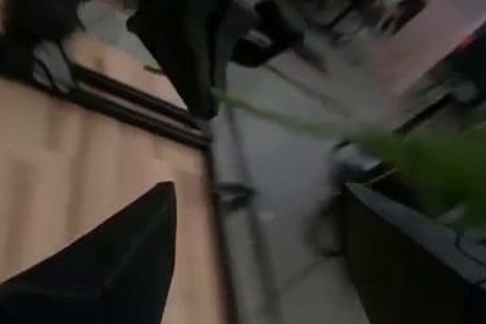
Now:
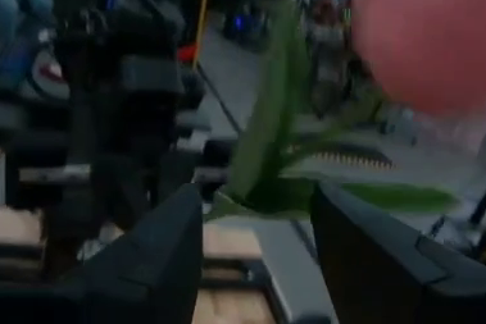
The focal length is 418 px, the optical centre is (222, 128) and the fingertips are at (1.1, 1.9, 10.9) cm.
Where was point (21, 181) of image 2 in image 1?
out of view
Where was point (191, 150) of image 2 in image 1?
[242, 2]
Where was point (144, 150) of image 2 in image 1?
out of view
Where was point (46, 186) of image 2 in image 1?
out of view
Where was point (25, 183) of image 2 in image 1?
out of view
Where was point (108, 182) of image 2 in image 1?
[166, 5]
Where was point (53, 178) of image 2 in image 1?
out of view
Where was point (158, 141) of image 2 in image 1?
out of view
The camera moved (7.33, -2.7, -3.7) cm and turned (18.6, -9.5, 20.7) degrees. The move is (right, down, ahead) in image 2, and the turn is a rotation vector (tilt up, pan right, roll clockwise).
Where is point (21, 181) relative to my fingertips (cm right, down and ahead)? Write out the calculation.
Same point in image 1: out of view, so can't triangulate
Depth by eye ≈ 29.1 cm
Right of the camera = (x - centre x) · depth / focal length = (21 - 222) · 29.1 / 418 = -14.0 cm
Down from the camera = (y - centre y) · depth / focal length = (181 - 128) · 29.1 / 418 = 3.7 cm
From the fingertips = (right, down, depth) - fingertips = (-14.0, 3.7, 29.1) - (1.1, 1.9, 10.9) = (-15.1, 1.8, 18.2) cm
Is that point where the fingertips would close? no
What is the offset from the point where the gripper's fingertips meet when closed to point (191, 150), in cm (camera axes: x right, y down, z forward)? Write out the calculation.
Same point in image 1: (242, 2)
Lens distortion: small
Corrected for the turn = (242, 2) rotated by (-18.6, 9.5, -20.7) degrees = (288, 127)
Shift in x = 288 - 191 = 97 px
Pixels from centre = 288 - 222 = 66 px
Depth = (focal length · move right - pixels from centre · move ahead) / shift = (418 · 7.33 - 66 · (-3.7)) / 97 = (3063.94 - (-244.2)) / 97 = 3308.14 / 97 = 34.1 cm
Right of the camera = (x - centre x) · depth / focal length = (191 - 222) · 34.1 / 418 = -2.5 cm
Down from the camera = (y - centre y) · depth / focal length = (150 - 128) · 34.1 / 418 = 1.8 cm
From the fingertips = (right, down, depth) - fingertips = (-2.5, 1.8, 34.1) - (1.1, 1.9, 10.9) = (-3.6, -0.1, 23.2) cm
Is that point where the fingertips would close? no
